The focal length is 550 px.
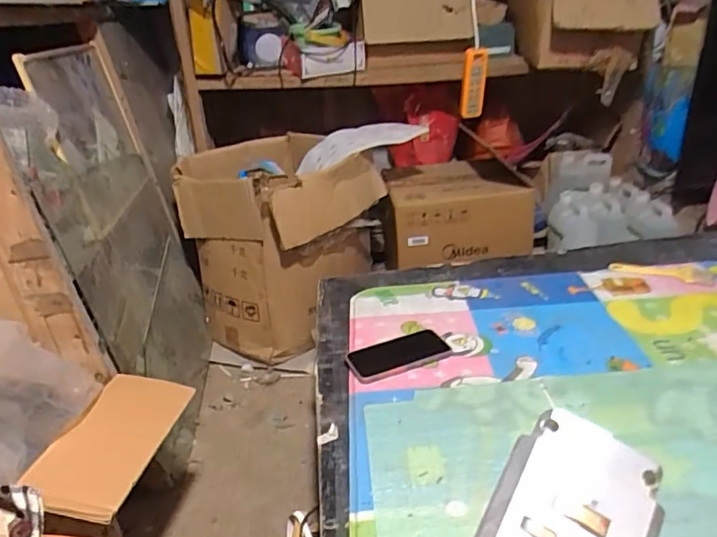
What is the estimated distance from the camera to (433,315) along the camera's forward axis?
3.107ft

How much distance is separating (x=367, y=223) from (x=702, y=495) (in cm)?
88.8

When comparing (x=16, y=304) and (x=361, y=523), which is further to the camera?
(x=16, y=304)

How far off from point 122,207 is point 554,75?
1.16 meters

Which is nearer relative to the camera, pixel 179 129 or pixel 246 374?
pixel 246 374

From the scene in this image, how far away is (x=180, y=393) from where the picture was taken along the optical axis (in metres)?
0.81

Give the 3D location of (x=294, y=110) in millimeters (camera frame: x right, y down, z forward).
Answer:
(-176, -438, 1516)

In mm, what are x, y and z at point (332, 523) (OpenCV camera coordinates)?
(-28, 278, 598)

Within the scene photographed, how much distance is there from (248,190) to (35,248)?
0.48 m

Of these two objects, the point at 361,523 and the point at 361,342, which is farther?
the point at 361,342

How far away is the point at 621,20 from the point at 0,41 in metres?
1.30

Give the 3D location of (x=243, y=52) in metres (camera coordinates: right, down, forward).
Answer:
(-0.306, -0.575, 1.454)

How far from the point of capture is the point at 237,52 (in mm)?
1463

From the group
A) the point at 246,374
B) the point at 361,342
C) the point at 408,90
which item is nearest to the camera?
the point at 361,342

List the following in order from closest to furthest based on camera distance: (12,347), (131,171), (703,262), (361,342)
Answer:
1. (12,347)
2. (361,342)
3. (703,262)
4. (131,171)

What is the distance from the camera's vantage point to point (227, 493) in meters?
1.02

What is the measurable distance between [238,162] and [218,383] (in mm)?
524

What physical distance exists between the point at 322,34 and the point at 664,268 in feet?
3.21

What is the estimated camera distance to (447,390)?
76.5cm

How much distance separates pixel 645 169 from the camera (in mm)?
1603

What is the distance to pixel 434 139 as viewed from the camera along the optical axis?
1.68 metres

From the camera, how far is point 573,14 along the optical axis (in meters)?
1.32

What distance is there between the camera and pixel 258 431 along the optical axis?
1.15 m
